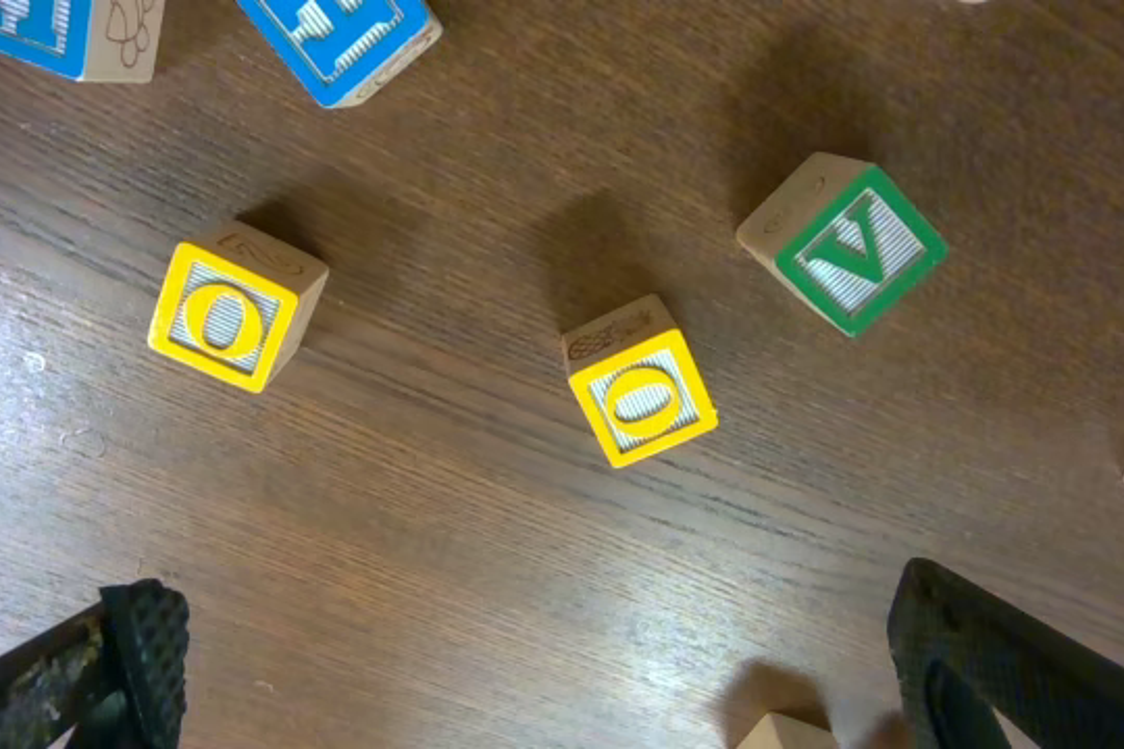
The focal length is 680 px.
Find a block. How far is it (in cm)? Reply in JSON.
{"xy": [841, 238], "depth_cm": 15.4}
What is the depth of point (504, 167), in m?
0.18
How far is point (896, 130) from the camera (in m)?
0.17
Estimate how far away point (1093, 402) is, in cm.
20.3
